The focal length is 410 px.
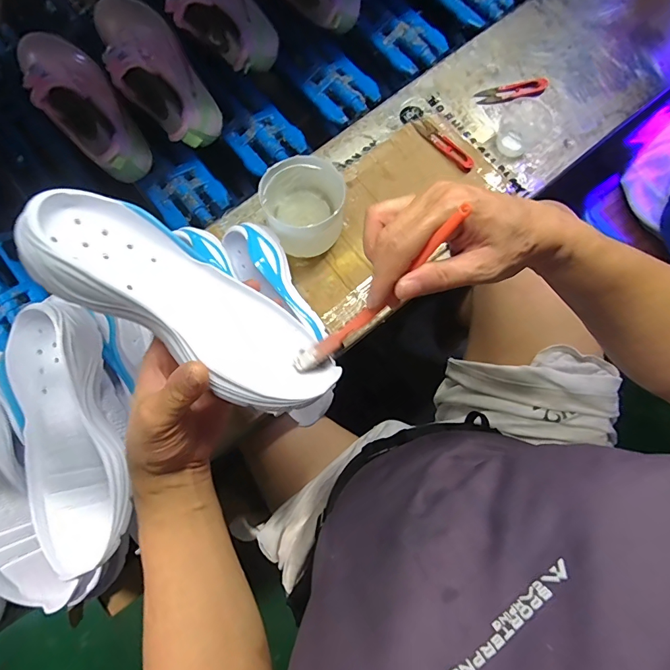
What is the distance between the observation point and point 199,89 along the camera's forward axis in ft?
1.816

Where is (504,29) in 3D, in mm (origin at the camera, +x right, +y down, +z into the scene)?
(249, -448, 595)

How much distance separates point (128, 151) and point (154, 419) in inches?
16.09

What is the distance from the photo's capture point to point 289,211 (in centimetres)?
49.6

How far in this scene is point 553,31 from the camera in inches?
23.24

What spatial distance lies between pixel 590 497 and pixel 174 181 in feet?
1.899

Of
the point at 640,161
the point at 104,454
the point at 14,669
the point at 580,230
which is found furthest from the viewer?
the point at 14,669

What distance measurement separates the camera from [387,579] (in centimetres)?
26.4

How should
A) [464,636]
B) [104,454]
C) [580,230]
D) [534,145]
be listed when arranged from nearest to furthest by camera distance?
1. [464,636]
2. [580,230]
3. [104,454]
4. [534,145]

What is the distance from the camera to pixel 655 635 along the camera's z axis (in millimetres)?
169

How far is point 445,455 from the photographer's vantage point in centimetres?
35.7

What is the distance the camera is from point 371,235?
30.2cm

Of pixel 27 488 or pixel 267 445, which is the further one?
pixel 267 445

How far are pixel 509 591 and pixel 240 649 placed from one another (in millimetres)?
227

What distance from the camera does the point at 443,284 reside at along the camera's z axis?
0.271m

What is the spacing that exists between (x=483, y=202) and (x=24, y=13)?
2.548 feet

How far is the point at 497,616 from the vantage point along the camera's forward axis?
0.214 m

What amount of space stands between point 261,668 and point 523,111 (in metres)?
0.697

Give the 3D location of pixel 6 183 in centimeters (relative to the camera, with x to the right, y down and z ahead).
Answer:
(-45.0, -20.7, 54.6)

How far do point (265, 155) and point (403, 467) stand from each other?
471 mm

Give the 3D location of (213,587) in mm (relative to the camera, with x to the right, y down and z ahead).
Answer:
(-98, 203, 328)

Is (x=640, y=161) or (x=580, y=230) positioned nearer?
(x=580, y=230)

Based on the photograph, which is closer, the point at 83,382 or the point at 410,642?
the point at 410,642
